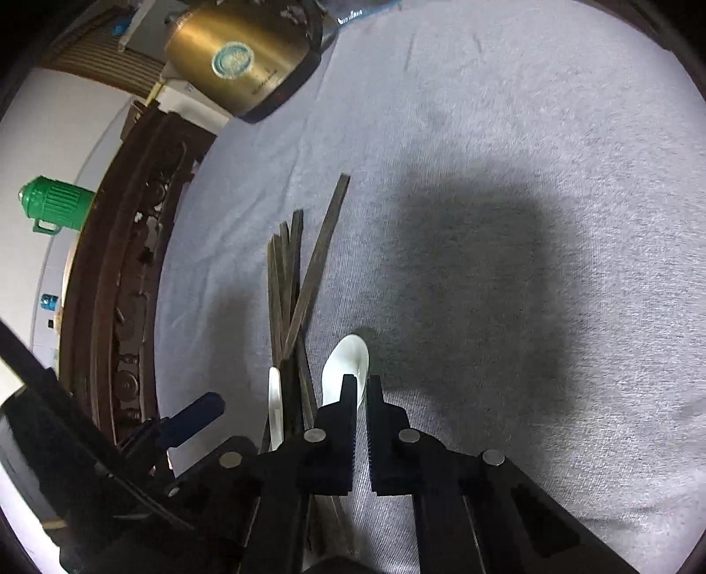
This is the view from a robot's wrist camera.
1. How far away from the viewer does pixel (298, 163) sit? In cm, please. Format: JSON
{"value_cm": 22}
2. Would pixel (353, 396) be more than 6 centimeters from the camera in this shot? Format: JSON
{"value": true}
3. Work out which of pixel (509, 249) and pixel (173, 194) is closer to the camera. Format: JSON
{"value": "pixel (509, 249)"}
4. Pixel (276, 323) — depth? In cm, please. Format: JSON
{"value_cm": 19}
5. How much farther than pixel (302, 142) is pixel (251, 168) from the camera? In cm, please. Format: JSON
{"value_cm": 5}
